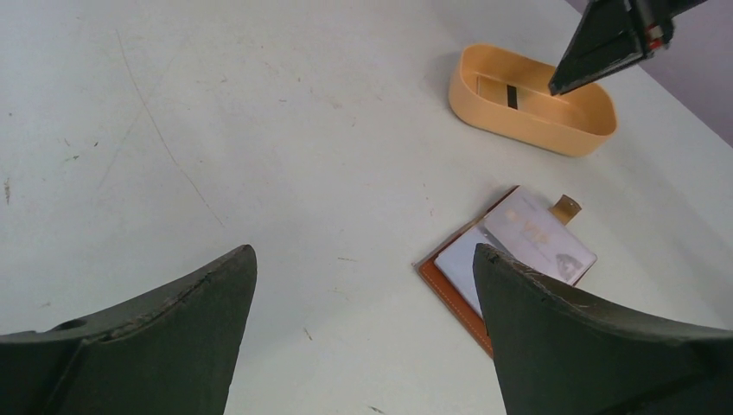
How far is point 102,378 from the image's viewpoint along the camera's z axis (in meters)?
0.063

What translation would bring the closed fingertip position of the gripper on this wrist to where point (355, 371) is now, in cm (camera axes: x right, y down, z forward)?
(-0.8, 10.0, 11.8)

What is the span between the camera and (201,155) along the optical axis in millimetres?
332

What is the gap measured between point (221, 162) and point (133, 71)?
0.464 ft

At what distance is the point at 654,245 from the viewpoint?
0.390m

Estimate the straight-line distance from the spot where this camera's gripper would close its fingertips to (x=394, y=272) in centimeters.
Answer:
16.9

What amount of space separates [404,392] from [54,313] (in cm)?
24.6

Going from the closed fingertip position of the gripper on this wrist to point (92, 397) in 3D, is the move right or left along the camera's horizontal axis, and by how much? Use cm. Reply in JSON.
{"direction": "left", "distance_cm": 4.5}

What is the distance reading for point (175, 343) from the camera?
87 millimetres

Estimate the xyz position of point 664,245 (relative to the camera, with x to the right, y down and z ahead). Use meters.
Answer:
(0.316, 0.040, 0.392)

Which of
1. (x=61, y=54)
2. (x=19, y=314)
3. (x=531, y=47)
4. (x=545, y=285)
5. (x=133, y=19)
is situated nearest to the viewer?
(x=545, y=285)

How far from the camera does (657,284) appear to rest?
365 mm

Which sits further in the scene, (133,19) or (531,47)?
(531,47)

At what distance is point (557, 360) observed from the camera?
3.29 inches

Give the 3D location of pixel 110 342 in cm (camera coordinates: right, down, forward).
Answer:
(-4.6, 2.4, 6.5)

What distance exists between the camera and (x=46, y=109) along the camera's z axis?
0.322 metres

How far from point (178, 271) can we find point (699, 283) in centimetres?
49.3

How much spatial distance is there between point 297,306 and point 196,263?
0.084 m

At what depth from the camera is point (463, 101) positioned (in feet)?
1.316

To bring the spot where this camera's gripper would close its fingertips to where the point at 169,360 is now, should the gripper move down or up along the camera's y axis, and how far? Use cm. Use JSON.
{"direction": "down", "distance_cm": 1.7}

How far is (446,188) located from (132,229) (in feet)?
0.906

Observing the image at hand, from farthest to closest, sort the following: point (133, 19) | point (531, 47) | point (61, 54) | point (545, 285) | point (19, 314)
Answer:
point (531, 47), point (133, 19), point (61, 54), point (19, 314), point (545, 285)

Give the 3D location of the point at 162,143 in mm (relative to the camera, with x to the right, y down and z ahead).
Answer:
(-183, -59, 329)

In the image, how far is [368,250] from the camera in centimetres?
31.8

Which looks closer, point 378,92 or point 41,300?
point 41,300

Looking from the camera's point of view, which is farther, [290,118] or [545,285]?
[290,118]

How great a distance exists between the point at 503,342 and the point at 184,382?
92 mm
